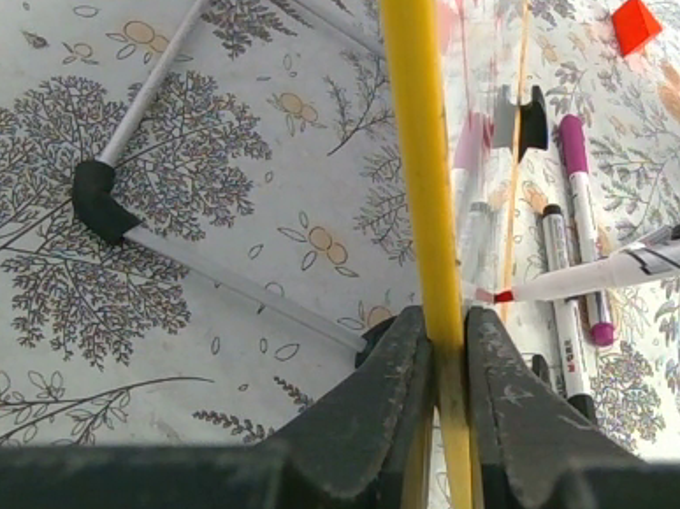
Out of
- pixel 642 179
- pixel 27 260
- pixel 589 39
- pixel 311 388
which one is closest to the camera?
pixel 27 260

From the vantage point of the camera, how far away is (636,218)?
0.41 m

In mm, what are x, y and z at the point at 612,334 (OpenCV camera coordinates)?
(123, 36, 328)

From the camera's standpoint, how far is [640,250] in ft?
0.66

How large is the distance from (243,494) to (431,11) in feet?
0.20

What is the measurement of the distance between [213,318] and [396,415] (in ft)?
0.49

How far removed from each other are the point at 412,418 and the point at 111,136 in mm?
185

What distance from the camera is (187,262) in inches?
9.38

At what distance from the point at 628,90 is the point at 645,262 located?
0.33 meters

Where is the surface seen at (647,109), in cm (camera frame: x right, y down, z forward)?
(21.3, -10.0, 49.5)

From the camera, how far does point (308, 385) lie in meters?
0.24

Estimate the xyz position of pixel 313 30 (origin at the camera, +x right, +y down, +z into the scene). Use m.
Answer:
(-0.010, -0.097, 0.330)

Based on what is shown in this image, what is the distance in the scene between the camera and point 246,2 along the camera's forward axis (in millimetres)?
314

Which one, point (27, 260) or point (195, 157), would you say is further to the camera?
point (195, 157)

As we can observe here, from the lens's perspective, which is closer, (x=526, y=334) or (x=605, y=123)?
(x=526, y=334)

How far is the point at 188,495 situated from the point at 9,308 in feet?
0.61

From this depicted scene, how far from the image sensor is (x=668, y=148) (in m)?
0.48

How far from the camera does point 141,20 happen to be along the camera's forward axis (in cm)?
27.8

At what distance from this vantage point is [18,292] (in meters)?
0.21

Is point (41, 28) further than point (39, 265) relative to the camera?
Yes

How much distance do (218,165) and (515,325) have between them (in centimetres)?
13.6

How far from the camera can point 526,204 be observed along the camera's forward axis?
354mm

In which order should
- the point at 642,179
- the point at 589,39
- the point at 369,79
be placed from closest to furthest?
the point at 369,79 < the point at 642,179 < the point at 589,39
